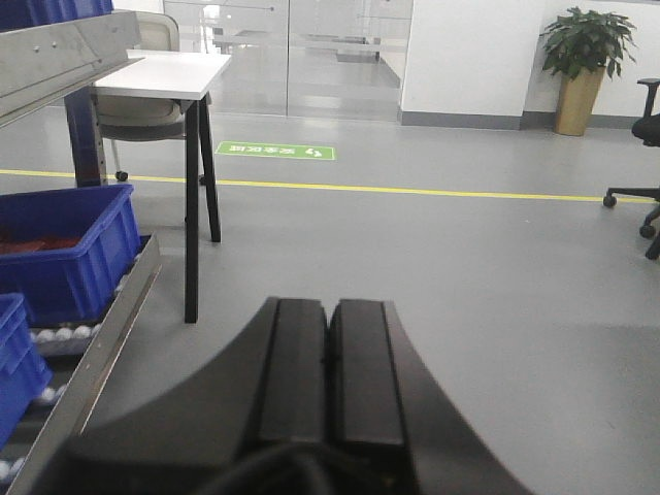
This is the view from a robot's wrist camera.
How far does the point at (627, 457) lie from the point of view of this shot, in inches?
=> ~49.2 in
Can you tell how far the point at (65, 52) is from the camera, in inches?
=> ~31.3 in
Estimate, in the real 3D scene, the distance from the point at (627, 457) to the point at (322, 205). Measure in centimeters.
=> ~163.3 cm
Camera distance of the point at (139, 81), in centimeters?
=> ~136.2 cm
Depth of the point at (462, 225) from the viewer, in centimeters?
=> ~242.6 cm
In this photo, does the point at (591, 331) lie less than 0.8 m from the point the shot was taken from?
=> no
